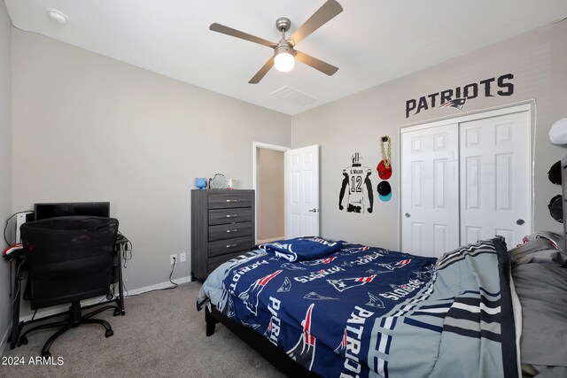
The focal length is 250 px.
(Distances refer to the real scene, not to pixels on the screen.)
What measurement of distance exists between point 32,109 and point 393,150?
4.03 meters

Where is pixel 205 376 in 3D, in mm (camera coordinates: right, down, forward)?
(-510, 1235, 1611)

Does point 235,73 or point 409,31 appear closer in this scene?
point 409,31

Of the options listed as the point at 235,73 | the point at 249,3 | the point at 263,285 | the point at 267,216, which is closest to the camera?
the point at 263,285

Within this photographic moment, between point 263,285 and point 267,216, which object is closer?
point 263,285

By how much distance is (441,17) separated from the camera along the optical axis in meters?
2.15

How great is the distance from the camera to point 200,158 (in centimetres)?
354

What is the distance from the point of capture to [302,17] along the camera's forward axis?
2125 millimetres

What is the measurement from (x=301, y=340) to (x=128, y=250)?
2.50m

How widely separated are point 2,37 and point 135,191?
165 cm

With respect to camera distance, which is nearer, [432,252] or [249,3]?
[249,3]

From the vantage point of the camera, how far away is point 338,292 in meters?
1.36

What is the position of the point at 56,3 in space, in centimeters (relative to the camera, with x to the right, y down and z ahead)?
(-187, -152, 202)

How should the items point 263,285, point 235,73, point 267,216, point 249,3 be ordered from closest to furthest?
point 263,285 → point 249,3 → point 235,73 → point 267,216

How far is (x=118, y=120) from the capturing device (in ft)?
9.30

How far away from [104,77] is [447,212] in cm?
422

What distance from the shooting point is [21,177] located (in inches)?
89.7

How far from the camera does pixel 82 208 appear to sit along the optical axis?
2484 mm

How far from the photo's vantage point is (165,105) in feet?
10.5

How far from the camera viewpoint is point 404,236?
3209 mm

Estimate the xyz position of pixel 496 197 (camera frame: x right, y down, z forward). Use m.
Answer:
(2.22, 0.09, 2.56)

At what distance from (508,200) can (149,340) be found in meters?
3.59

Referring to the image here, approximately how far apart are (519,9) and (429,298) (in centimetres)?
256
